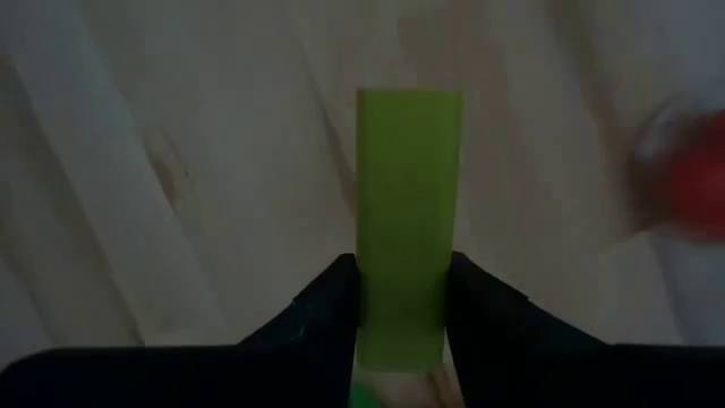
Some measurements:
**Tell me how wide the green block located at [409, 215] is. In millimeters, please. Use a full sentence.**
A grasp on the green block located at [409, 215] requires a jaw opening of about 24 millimeters.

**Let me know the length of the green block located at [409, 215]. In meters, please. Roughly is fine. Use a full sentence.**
Measured along its longest side, the green block located at [409, 215] is about 0.07 meters.

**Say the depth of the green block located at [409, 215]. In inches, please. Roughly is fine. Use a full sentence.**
In this image, the depth of the green block located at [409, 215] is roughly 3 inches.

